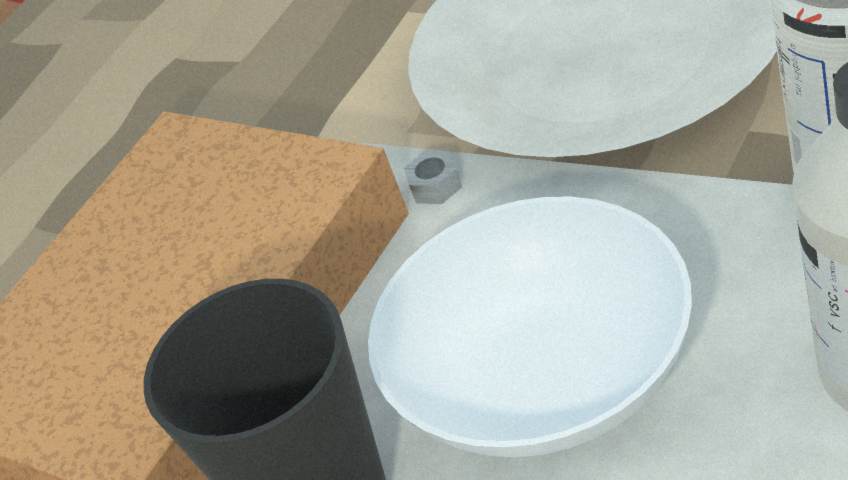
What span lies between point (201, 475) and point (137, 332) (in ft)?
0.26

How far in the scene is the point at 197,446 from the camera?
1.814ft

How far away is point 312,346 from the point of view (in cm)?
61.5

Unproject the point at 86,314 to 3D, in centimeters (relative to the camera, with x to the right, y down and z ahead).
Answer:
(-16.2, 3.6, 70.4)

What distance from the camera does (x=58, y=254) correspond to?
2.436 feet

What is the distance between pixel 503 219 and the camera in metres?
0.69

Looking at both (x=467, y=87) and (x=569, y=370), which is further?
(x=467, y=87)

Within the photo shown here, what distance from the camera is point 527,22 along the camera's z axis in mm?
849

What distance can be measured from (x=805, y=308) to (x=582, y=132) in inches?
6.46

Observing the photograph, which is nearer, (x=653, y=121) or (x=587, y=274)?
(x=587, y=274)

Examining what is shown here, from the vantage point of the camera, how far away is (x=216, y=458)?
0.56 meters

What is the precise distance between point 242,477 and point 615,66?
34.5cm

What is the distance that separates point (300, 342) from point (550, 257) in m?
0.14

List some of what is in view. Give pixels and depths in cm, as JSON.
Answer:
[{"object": "nut", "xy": [425, 180], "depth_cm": 75.9}]

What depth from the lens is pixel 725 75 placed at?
2.475ft

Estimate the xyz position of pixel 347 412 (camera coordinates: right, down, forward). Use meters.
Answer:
(-0.030, 0.067, 0.575)

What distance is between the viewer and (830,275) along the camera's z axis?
0.55 metres

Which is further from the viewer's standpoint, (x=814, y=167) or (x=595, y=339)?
(x=595, y=339)
